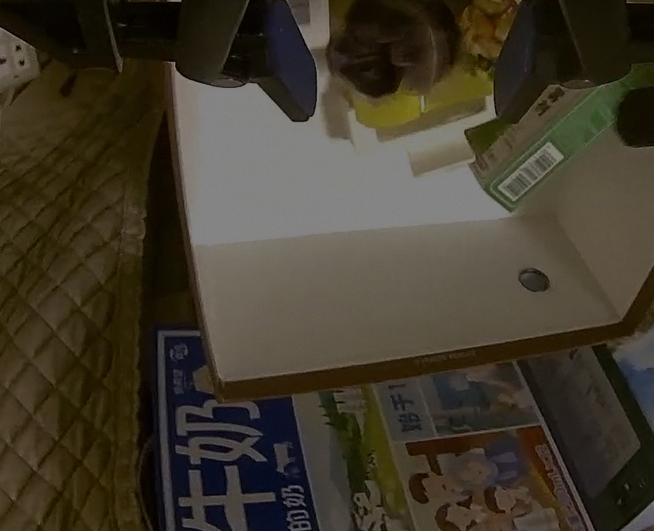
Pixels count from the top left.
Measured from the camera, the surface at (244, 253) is 35.5 cm away.
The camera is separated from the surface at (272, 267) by 34.9 cm.
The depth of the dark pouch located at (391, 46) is 22.5 cm.
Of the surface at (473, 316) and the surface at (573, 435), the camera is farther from the surface at (573, 435).
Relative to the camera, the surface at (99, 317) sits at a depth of 45.3 cm.
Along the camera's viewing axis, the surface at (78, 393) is 41.9 cm out.
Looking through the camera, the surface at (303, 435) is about 36.6 cm away.
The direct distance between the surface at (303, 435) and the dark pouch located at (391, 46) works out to 24.5 cm.
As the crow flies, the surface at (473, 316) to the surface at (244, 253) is 14.1 cm.
